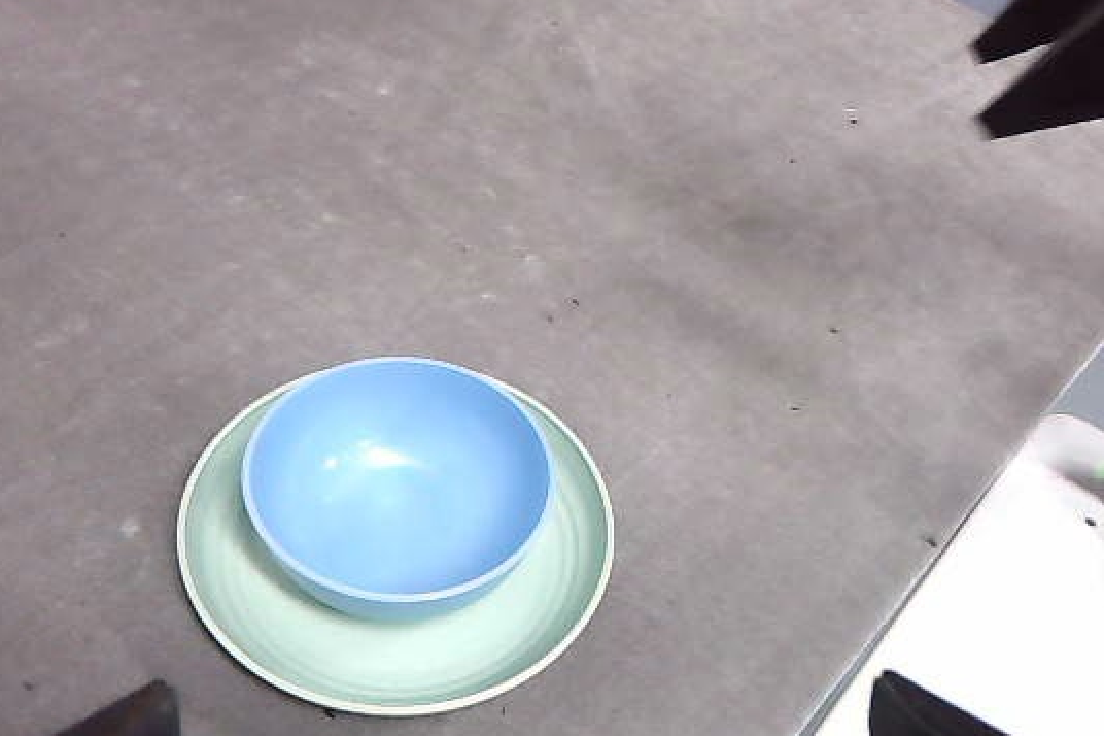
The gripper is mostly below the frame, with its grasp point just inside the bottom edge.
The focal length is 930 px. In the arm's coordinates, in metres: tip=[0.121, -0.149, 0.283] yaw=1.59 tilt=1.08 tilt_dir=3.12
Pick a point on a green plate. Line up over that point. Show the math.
Green plate: at (456, 660)
Where the gripper would land: below the picture
Error right in the picture ~ -0.012 m
Error up in the picture ~ 0.157 m
Picture right, in the arm's axes = (cos(yaw), sin(yaw)) = (cos(1.59), sin(1.59)) = (-0.019, 1.000)
Picture up, in the arm's axes = (-sin(yaw), cos(yaw)) = (-1.000, -0.019)
Move = error right * picture right + error up * picture up = -0.012 * (-0.019, 1.000) + 0.157 * (-1.000, -0.019) = (-0.157, -0.015) m
Goal = tip + move = (0.121, -0.149) + (-0.157, -0.015) = (-0.036, -0.164) m
Distance to move = sqrt((-0.157)**2 + (-0.015)**2) = 0.158 m
Lined up before the move (within 0.02 m)? 0.158 >= 0.02, so no
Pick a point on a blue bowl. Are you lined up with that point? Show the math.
Blue bowl: at (396, 475)
Where the gripper would land: below the picture
Error right in the picture ~ -0.047 m
Error up in the picture ~ 0.255 m
Picture right, in the arm's axes = (cos(yaw), sin(yaw)) = (cos(1.59), sin(1.59)) = (-0.019, 1.000)
Picture up, in the arm's axes = (-sin(yaw), cos(yaw)) = (-1.000, -0.019)
Move = error right * picture right + error up * picture up = -0.047 * (-0.019, 1.000) + 0.255 * (-1.000, -0.019) = (-0.254, -0.052) m
Goal = tip + move = (0.121, -0.149) + (-0.254, -0.052) = (-0.133, -0.201) m
Distance to move = sqrt((-0.254)**2 + (-0.052)**2) = 0.259 m
Lined up (within 0.02 m)? 0.259 >= 0.02, so no
